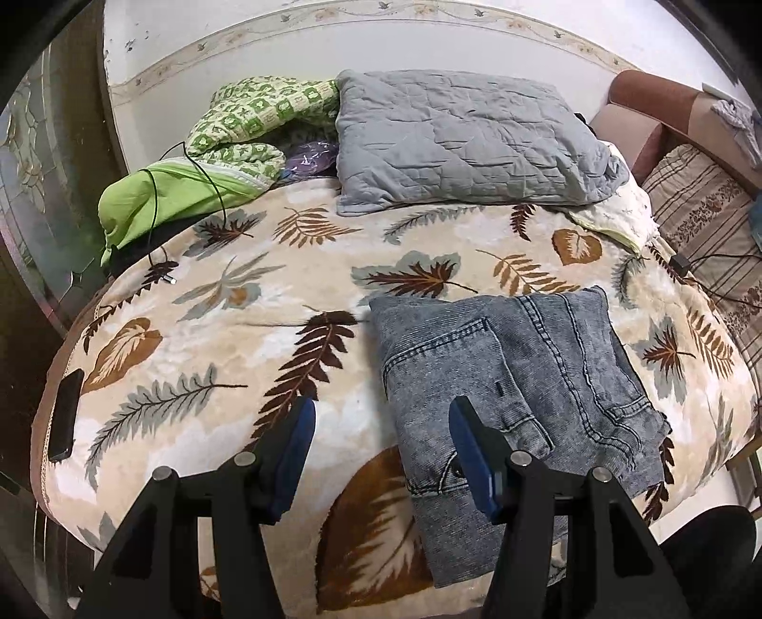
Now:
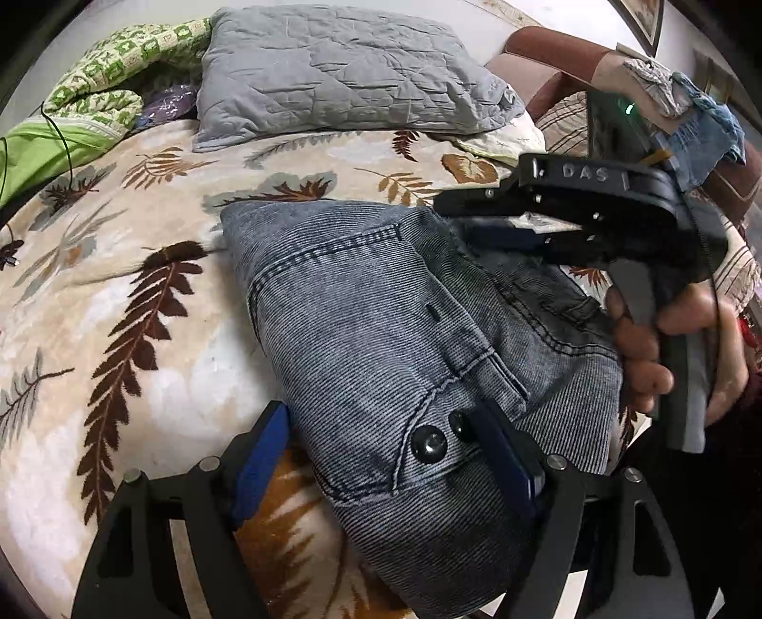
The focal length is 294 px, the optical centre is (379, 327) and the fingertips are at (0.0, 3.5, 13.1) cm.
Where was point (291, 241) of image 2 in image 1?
[409, 340]
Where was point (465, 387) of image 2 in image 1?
[511, 435]
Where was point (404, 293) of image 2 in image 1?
[481, 372]
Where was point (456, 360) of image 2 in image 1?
[508, 420]
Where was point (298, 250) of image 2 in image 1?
[413, 346]
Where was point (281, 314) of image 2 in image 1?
[397, 388]
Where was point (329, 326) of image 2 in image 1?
[423, 400]
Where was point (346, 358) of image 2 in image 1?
[428, 419]
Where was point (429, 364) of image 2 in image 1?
[490, 420]
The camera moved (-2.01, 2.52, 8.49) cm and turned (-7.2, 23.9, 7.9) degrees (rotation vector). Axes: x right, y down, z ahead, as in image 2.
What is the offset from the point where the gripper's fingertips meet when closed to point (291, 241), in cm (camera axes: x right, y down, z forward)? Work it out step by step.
Match in image 1: (409, 340)
Lens distortion: too large to triangulate
Depth ≈ 13.4 cm
Right of the camera ≈ -4.3 cm
Down from the camera ≈ -4.2 cm
Offset = (right, down, depth) - fingertips = (-4.3, -4.2, 13.4) - (0.0, 3.5, 13.1) = (-4.3, -7.7, 0.3) cm
Between the fingers? no
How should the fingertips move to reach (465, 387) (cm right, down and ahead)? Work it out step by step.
Match in image 1: (511, 435)
Lens distortion: too large to triangulate
Depth ≈ 11.6 cm
Right of the camera ≈ 3.6 cm
Down from the camera ≈ 2.5 cm
Offset = (right, down, depth) - fingertips = (3.6, 2.5, 11.6) - (0.0, 3.5, 13.1) = (3.6, -1.0, -1.5) cm
Between the fingers? maybe
